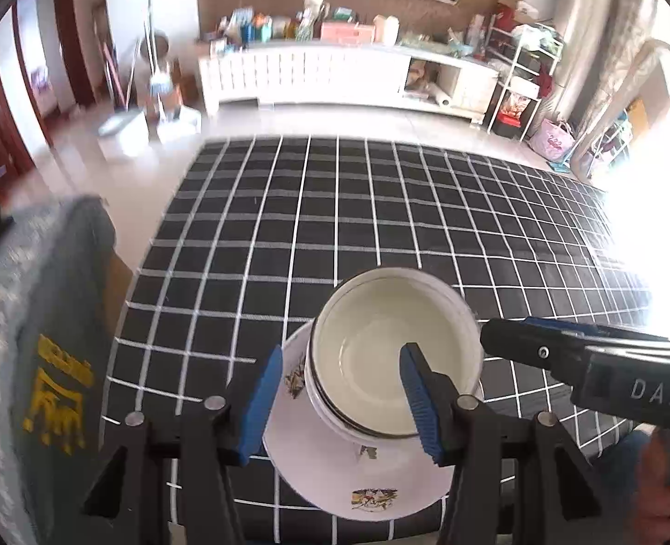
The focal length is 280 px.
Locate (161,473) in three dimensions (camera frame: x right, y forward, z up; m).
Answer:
(-0.049, 0.053, -0.056)

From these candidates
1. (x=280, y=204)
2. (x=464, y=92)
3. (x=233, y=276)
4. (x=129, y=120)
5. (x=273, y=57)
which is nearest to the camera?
(x=233, y=276)

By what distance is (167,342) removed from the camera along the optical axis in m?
0.229

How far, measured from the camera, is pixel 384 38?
1.095 meters

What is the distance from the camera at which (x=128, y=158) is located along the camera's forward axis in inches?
44.56

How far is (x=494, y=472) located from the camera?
1.79 inches

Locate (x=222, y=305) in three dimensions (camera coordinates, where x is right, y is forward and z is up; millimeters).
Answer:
(-108, 256, -32)

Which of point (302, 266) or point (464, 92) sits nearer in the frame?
point (302, 266)

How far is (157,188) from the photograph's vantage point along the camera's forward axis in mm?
995

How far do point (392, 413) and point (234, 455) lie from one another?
0.250 ft

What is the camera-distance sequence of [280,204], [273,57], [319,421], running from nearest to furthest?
[319,421] < [280,204] < [273,57]

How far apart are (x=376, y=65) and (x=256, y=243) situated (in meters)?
1.453

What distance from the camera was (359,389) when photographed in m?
0.120

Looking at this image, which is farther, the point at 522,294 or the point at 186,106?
the point at 186,106

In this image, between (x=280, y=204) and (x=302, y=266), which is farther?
(x=280, y=204)

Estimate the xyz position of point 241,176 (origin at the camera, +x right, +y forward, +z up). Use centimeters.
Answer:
(-13.2, 36.6, 13.5)

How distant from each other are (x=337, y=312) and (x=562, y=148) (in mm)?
2098

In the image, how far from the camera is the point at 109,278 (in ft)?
1.575

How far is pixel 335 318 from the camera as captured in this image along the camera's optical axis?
12.7 centimetres

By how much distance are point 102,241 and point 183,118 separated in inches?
45.18

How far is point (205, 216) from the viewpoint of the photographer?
320 mm

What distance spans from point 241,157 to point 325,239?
0.211m
